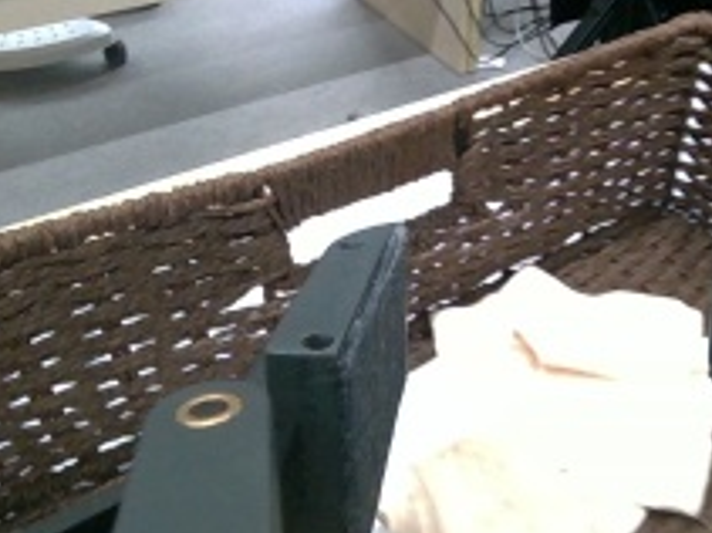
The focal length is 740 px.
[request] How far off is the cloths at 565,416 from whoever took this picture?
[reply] 29.1 centimetres.
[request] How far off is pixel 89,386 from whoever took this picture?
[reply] 28.8 centimetres.
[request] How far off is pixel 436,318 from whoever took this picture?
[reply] 34.4 centimetres.
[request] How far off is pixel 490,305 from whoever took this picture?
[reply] 34.4 centimetres.
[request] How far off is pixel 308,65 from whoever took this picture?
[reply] 193.2 centimetres.
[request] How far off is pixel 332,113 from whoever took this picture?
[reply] 175.3 centimetres.
